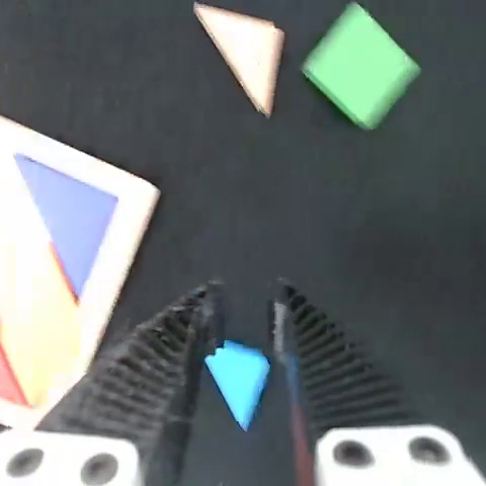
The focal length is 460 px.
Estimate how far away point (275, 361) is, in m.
0.22
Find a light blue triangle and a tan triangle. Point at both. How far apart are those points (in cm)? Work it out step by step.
Light blue triangle: at (238, 381), depth ≈ 21.1 cm
Tan triangle: at (245, 49), depth ≈ 20.6 cm
Gap across the image ≈ 15.0 cm
Depth gap = 21.1 − 20.6 = 0.5 cm
Straight-line distance = √(gap across the image² + depth gap²) = √(15.0² + 0.5²) = 15.0 cm
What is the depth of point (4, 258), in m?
0.20
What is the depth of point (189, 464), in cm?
22.2
